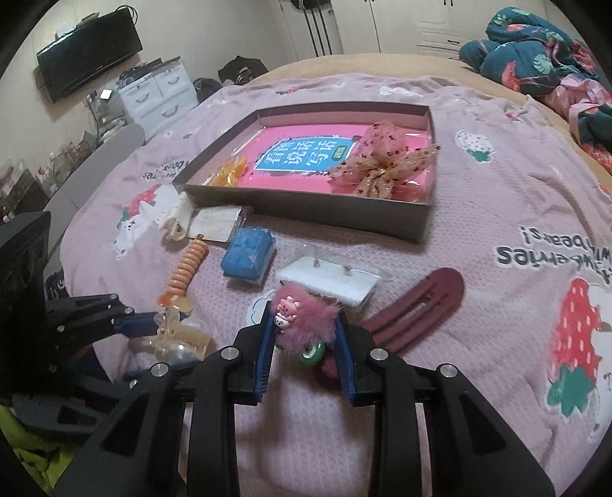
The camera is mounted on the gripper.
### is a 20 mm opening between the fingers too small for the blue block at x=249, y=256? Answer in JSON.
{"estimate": true}

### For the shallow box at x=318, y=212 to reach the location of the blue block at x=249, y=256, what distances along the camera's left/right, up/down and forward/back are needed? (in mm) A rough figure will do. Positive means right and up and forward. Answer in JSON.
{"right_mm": -52, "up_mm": -37, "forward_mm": -26}

